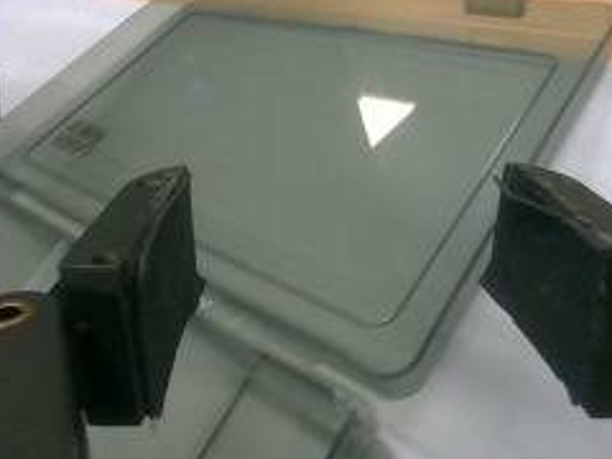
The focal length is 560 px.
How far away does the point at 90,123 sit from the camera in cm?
25.6

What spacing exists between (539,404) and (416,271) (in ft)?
0.150

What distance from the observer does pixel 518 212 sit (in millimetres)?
83

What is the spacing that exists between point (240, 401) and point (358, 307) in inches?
1.64

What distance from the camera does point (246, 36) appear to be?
0.246 metres

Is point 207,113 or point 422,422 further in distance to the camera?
point 207,113

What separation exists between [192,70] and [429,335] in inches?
6.53

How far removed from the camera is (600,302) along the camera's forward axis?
7.0 cm

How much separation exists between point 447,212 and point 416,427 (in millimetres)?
61

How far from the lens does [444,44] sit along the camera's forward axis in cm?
19.9

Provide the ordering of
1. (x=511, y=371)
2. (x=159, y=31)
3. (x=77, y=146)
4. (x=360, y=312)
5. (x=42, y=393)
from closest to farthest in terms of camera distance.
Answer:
(x=42, y=393), (x=511, y=371), (x=360, y=312), (x=77, y=146), (x=159, y=31)

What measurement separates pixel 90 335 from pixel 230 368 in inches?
3.50

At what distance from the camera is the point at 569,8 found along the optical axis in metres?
0.215

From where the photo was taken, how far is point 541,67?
17.8 cm

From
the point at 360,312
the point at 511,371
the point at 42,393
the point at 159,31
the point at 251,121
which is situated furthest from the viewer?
the point at 159,31

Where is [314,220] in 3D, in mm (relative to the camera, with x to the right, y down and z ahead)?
(3, -3, 178)

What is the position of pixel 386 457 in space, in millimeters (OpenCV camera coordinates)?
(19, 55, 134)

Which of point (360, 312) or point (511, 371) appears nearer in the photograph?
point (511, 371)

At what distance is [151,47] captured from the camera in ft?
0.894

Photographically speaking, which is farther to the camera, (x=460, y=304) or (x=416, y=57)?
(x=416, y=57)

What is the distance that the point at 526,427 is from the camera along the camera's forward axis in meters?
0.127

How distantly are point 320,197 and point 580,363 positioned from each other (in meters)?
0.116

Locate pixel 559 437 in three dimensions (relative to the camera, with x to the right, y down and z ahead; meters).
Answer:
(0.056, 0.046, 0.123)
